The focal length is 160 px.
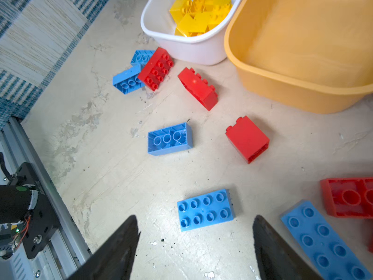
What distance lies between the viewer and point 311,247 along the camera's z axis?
136 millimetres

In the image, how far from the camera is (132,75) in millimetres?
288

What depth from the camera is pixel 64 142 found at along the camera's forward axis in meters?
0.362

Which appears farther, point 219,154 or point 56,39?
point 56,39

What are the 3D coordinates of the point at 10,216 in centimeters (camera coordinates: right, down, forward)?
(-30.7, 12.5, 29.4)

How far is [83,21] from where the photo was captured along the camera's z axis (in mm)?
521

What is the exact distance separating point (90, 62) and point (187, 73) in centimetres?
32.1

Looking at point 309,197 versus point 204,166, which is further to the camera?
point 204,166

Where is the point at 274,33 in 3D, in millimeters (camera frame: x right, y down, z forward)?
(133, -149, 227)

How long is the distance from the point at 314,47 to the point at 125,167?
1.068 ft

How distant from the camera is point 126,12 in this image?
42.4 centimetres

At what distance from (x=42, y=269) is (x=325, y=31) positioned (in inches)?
21.67

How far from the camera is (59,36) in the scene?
49.8 centimetres

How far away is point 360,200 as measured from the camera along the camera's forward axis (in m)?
0.130

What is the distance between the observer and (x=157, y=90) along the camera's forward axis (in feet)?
0.970

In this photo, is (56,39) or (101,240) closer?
(101,240)

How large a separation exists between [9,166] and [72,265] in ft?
1.074
